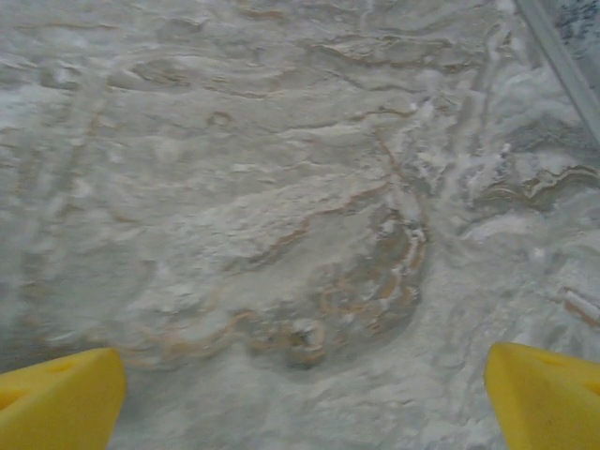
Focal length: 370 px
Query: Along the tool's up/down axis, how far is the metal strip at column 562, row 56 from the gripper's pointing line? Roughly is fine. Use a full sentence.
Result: The TCP, moving up or down in the tool frame to center on the metal strip at column 562, row 56, needs to go 0.07 metres up.
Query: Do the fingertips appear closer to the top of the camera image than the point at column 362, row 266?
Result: No.
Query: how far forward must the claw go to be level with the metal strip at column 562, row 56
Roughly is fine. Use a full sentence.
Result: Looking down the gripper's axis, the fingertips are behind the metal strip at column 562, row 56 by 0.23 metres.
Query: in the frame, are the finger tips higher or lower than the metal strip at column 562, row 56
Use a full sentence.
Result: In the frame, the finger tips appear lower than the metal strip at column 562, row 56.
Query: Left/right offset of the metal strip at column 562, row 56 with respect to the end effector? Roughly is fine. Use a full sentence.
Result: The side offset from the fingertips to the metal strip at column 562, row 56 works out to 0.20 metres to the right.
